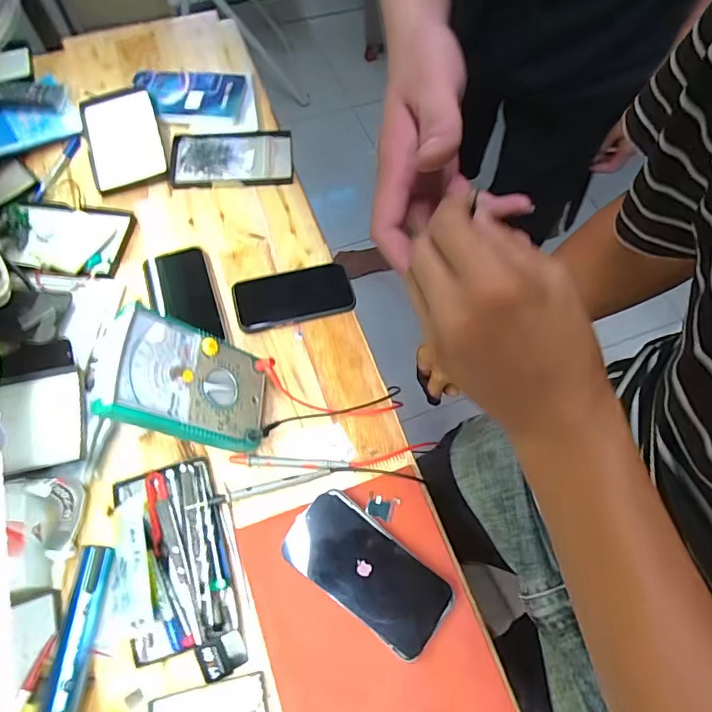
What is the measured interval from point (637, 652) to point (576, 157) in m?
0.786

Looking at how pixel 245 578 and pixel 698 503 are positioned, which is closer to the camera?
pixel 698 503

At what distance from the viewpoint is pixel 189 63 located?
935 mm

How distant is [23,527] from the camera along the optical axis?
469mm

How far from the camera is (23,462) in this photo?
1.592 ft

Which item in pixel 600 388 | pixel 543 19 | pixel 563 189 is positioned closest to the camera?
pixel 600 388

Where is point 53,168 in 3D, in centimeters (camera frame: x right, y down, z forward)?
(-45.0, -27.9, 72.6)

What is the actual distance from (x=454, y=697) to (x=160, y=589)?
28.7 centimetres

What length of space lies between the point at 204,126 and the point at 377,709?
0.798m

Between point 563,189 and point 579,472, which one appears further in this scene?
point 563,189

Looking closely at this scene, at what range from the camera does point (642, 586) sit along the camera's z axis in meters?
0.208

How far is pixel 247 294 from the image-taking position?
2.045 feet

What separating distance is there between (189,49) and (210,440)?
808 mm

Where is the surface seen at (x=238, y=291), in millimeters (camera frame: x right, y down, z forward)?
(-150, -82, 623)

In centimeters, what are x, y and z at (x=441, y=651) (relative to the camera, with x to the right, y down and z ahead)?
(8.0, 27.4, 45.2)

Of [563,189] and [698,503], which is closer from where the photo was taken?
[698,503]

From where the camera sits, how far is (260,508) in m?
0.516

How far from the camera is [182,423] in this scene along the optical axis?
455 millimetres

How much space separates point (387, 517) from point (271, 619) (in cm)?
14.6

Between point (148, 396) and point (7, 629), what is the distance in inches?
10.24

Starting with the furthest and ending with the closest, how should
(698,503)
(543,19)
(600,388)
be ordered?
(543,19), (698,503), (600,388)

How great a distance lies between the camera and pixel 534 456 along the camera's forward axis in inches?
9.16

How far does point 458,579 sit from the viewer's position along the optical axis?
48.3 cm
